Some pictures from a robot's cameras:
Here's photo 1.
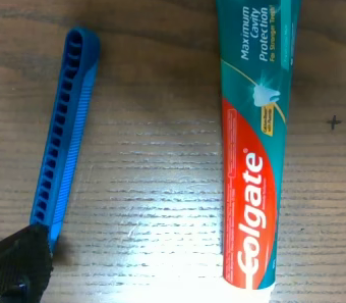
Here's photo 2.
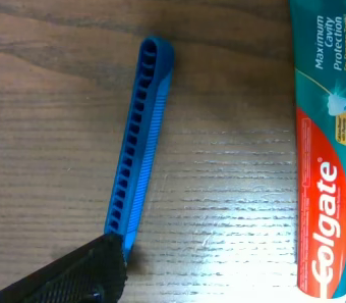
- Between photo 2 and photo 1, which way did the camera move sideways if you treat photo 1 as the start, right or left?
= left
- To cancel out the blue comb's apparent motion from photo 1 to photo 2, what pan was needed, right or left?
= right
